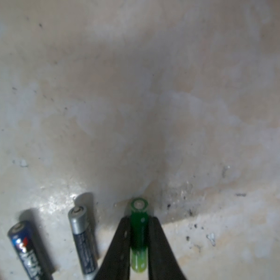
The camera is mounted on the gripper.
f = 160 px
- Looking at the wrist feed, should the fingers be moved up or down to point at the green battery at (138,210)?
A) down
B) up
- B
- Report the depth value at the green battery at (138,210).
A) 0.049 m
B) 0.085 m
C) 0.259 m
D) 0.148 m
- B
